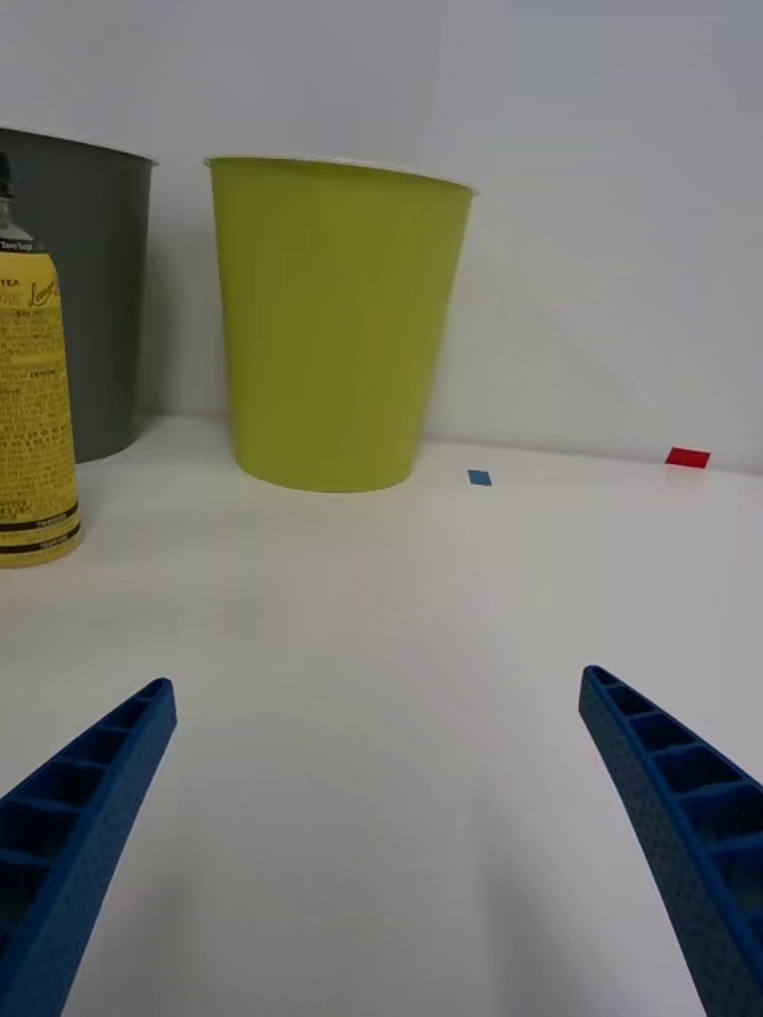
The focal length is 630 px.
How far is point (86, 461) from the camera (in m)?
0.505
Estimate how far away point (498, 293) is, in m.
0.597
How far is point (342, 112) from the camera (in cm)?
53.4
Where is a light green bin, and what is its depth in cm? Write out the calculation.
Pixel: (334, 309)
Edges: (299, 486), (342, 163)
Apparent size = √((342 - 299)² + (486 - 163)²) = 326 px
Physical size ≈ 22.8 cm
Depth = focal length · physical size / apparent size = 630 · 22.8 / 326 = 44.1 cm
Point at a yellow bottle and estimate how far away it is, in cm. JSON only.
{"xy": [38, 482], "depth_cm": 32.9}
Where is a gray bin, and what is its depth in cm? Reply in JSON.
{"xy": [94, 216], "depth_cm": 42.5}
